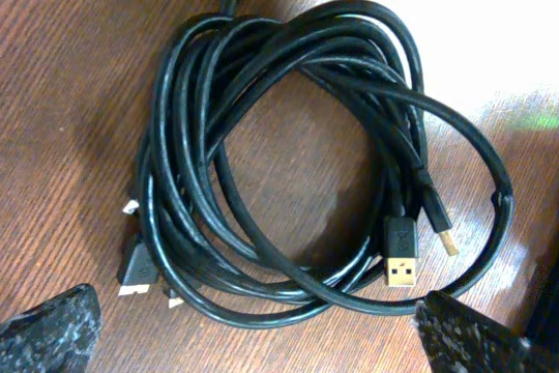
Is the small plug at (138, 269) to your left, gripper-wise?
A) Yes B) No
A
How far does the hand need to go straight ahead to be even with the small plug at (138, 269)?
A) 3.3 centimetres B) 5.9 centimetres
A
